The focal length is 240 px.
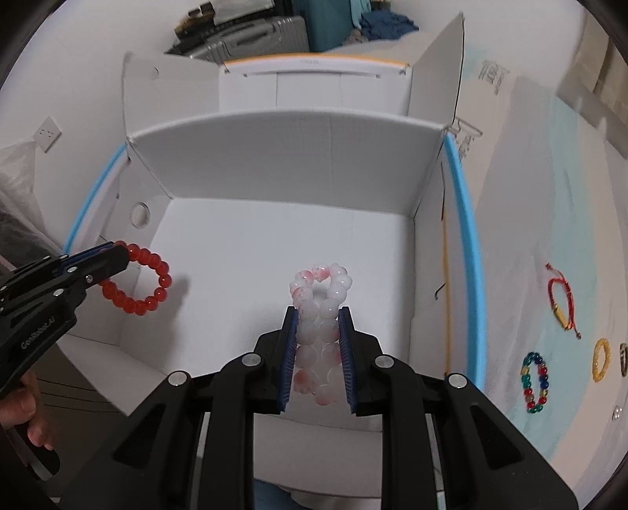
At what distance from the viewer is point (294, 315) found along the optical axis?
0.113 m

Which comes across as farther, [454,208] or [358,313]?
[358,313]

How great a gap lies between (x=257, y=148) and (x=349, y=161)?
86mm

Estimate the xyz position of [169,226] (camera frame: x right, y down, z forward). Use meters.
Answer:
(-0.202, -0.039, 0.276)

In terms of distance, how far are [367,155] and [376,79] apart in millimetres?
237

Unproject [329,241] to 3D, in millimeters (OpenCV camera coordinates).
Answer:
(9, -14, 247)

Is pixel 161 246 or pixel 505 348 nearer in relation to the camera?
pixel 505 348

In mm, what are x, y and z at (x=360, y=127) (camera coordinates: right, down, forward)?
(31, -101, 170)

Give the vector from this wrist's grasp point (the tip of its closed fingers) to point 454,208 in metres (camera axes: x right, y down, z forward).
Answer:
(0.082, -0.065, 0.003)

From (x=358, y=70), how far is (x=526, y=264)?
0.376 metres

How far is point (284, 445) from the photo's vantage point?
167 millimetres

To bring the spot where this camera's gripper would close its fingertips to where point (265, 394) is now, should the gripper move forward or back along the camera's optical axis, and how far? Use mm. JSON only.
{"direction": "back", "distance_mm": 65}

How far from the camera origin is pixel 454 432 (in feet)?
0.148

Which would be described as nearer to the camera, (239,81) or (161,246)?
(161,246)

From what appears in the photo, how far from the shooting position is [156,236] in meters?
0.271

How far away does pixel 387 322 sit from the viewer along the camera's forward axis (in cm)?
20.7

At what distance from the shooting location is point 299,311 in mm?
121

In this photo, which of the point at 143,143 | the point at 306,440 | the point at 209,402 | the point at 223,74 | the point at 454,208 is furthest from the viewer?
the point at 223,74

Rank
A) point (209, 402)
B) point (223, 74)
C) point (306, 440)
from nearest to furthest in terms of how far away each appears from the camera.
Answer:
point (209, 402) → point (306, 440) → point (223, 74)

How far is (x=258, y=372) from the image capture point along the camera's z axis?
0.071m

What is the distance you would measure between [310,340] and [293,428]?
129mm

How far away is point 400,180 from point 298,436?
0.253 meters

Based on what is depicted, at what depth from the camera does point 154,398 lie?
50 millimetres

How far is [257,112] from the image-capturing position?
16.9 cm

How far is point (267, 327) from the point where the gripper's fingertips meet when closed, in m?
0.102

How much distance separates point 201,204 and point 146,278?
0.121 metres

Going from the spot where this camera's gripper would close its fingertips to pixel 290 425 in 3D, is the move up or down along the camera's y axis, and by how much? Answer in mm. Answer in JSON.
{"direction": "down", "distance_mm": 115}
